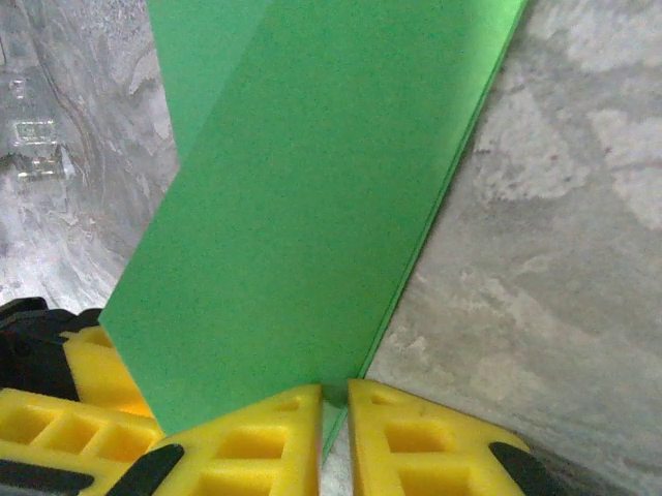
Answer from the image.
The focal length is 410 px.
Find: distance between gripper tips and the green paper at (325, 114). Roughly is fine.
6 cm.

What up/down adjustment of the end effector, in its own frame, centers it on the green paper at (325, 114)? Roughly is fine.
6 cm up.

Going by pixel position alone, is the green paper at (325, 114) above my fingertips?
Yes.

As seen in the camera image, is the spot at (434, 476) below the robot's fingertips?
Yes.

